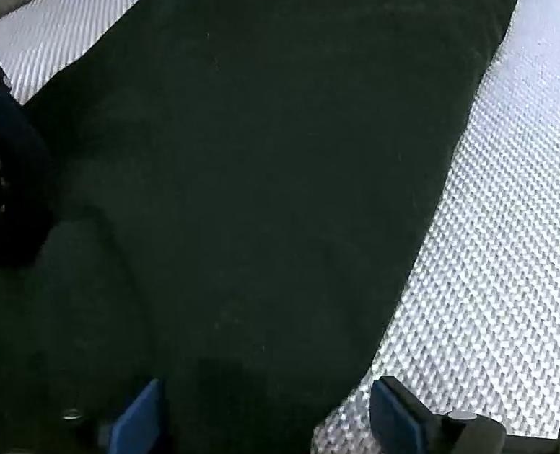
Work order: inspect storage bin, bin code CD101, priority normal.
### what depth is the dark garment at (268, 119) at
I need it in cm. Tell me briefly.
Close to 21.5 cm.

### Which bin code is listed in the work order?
The bin code listed is CD101.

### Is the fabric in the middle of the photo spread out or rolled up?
It is spread out mostly flat.

### How far apart, point to point, are the dark garment at (268, 119) and the point at (280, 44)? I need it in cm. Tell me briefly.
My estimate is 5.2 cm.

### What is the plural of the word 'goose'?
Geese

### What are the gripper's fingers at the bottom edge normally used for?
They are used for grasping and holding things.

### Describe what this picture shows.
A large piece of very dark cloth lies on a pale, textured surface, with parts of a gripper showing at the edges.

### Check whether the distance from the camera to the point at (280, 44) exceeds 50 cm. Answer yes or no.
no

